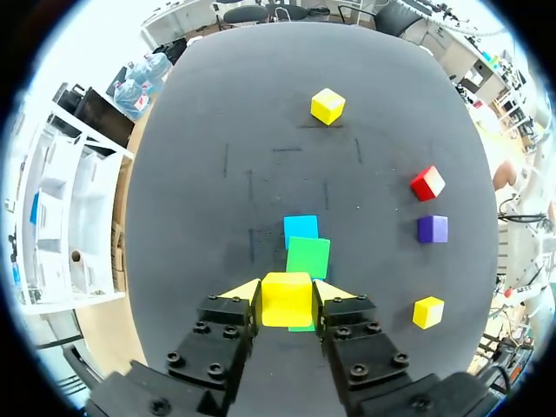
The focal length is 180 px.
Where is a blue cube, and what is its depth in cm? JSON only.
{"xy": [298, 226], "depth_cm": 16.3}
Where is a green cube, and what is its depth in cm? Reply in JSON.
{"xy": [307, 254], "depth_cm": 13.1}
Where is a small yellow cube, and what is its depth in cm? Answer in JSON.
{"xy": [287, 291], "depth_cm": 10.0}
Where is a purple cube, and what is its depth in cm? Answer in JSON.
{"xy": [433, 226], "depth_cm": 15.5}
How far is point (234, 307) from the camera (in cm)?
6.9
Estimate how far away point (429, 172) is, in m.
0.164
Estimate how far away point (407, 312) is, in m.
0.169
